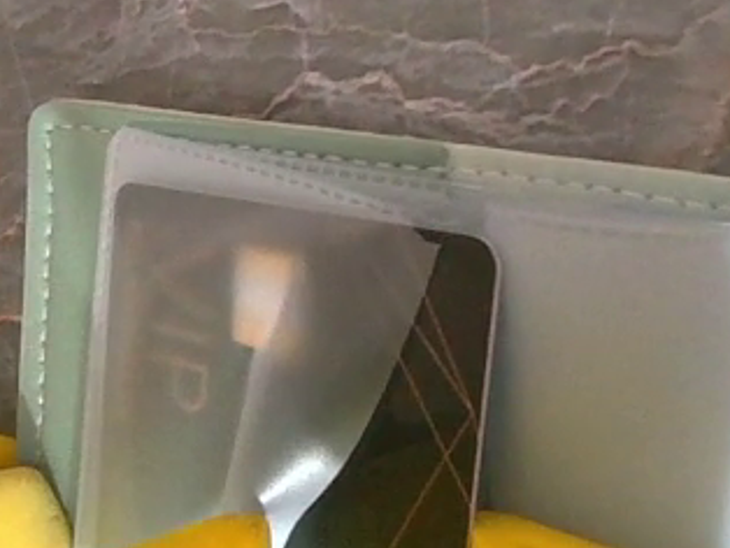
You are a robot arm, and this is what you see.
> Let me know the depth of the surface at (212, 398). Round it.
11 centimetres
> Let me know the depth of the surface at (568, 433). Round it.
9 centimetres
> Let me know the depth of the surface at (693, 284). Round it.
8 centimetres
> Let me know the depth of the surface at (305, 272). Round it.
10 centimetres
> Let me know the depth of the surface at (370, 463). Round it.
10 centimetres
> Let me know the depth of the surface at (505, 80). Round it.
10 centimetres
